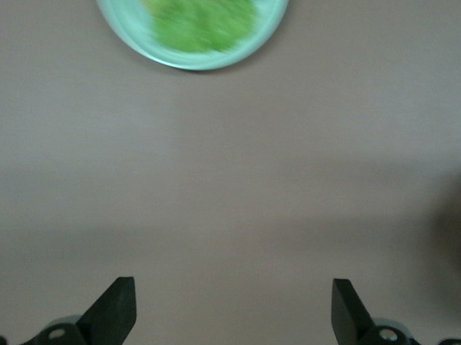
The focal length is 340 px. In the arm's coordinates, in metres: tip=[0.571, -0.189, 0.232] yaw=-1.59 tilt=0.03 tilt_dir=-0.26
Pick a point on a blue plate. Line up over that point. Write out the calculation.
Blue plate: at (127, 17)
Going straight down, the gripper lands at: (244, 216)
Offset right in the image ~ -0.116 m
Offset up in the image ~ 0.215 m
Image right, in the arm's axes = (cos(yaw), sin(yaw)) = (cos(-1.59), sin(-1.59)) = (-0.019, -1.000)
Image up, in the arm's axes = (-sin(yaw), cos(yaw)) = (1.000, -0.019)
Move = offset right * image right + offset up * image up = -0.116 * (-0.019, -1.000) + 0.215 * (1.000, -0.019) = (0.217, 0.112) m
Target = tip + move = (0.571, -0.189) + (0.217, 0.112) = (0.788, -0.077) m
Distance to move = sqrt(0.217**2 + 0.112**2) = 0.244 m
Lined up already (within 0.02 m)? 0.244 >= 0.02, so no
